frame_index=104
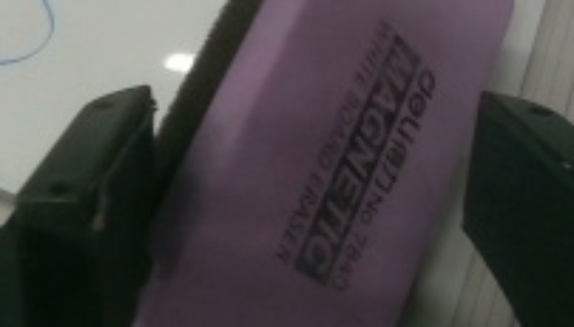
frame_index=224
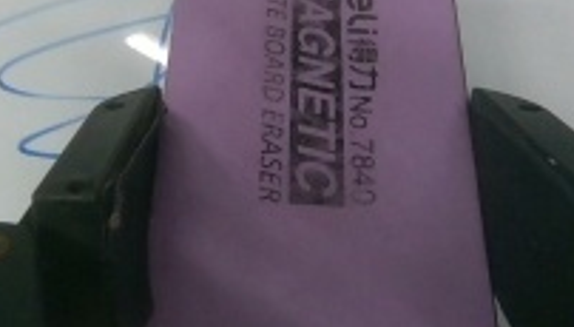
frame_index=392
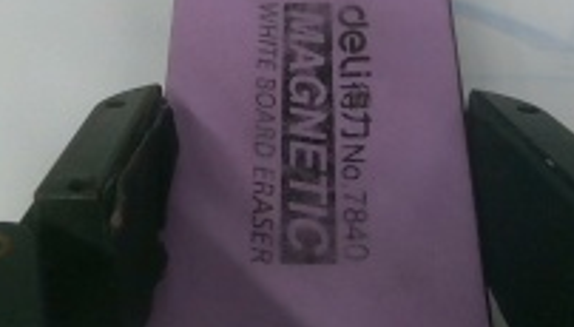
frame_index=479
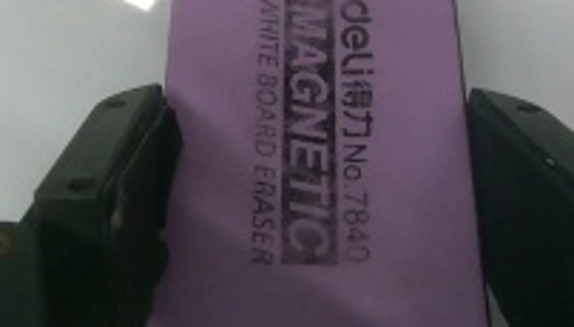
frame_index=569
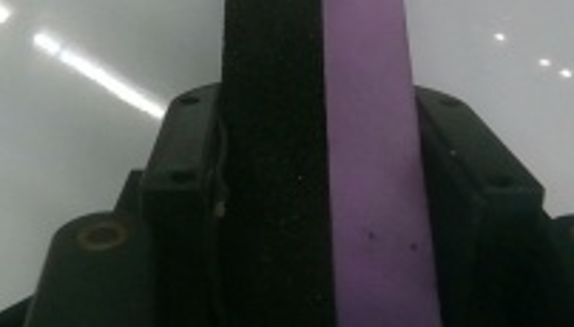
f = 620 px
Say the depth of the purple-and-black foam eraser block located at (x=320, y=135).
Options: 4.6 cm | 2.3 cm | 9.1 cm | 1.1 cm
9.1 cm

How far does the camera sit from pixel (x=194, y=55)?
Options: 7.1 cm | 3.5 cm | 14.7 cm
14.7 cm

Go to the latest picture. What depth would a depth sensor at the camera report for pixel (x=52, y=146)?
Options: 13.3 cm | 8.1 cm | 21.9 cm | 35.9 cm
13.3 cm

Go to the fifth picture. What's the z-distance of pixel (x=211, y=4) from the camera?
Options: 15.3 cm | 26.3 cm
15.3 cm

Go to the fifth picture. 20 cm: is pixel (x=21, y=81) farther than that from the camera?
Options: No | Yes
No

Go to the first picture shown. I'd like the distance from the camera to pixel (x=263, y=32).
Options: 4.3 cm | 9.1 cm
9.1 cm

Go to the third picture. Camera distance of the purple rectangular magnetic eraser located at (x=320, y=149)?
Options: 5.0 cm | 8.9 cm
8.9 cm

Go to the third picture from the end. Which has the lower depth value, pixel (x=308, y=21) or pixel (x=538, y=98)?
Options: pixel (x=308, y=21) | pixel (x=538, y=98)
pixel (x=308, y=21)

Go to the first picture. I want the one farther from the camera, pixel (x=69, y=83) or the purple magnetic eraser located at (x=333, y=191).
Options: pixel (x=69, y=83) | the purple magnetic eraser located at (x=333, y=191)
pixel (x=69, y=83)

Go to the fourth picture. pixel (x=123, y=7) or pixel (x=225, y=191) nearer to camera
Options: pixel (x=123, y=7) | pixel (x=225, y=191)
pixel (x=225, y=191)

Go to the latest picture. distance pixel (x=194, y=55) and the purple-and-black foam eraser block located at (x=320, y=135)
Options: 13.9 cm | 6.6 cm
6.6 cm

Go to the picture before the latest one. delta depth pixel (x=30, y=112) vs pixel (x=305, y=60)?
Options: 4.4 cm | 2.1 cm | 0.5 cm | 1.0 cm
4.4 cm

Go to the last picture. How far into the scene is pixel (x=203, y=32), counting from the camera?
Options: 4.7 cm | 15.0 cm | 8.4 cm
15.0 cm

